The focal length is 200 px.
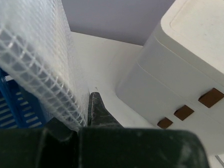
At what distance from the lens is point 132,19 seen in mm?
532

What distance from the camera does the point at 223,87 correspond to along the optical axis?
0.989ft

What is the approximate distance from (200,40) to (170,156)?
32.4 centimetres

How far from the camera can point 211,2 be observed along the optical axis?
0.370m

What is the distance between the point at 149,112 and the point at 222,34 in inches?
8.63

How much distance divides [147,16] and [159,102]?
0.239 m

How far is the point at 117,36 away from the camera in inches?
23.46

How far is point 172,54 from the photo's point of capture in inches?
12.41

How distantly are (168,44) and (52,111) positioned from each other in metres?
0.266

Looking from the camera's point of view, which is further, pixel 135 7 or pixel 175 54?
pixel 135 7

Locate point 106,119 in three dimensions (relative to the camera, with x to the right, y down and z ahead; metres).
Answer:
(-0.003, 0.016, 0.092)

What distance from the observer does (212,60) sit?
0.293m

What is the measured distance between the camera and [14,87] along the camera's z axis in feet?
1.278

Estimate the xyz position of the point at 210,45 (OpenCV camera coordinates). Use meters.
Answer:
(0.155, -0.060, 0.319)

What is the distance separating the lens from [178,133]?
35mm

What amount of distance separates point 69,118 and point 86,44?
19.71 inches

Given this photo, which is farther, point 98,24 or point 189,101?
point 98,24

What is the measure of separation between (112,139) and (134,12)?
519 mm

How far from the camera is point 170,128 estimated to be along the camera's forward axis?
45.9 cm

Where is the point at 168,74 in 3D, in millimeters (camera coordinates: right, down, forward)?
(97, -16, 349)

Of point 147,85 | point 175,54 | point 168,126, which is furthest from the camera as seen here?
point 168,126

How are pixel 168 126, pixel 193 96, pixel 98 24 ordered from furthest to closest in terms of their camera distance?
1. pixel 98 24
2. pixel 168 126
3. pixel 193 96

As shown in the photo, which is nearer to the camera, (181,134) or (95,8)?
(181,134)
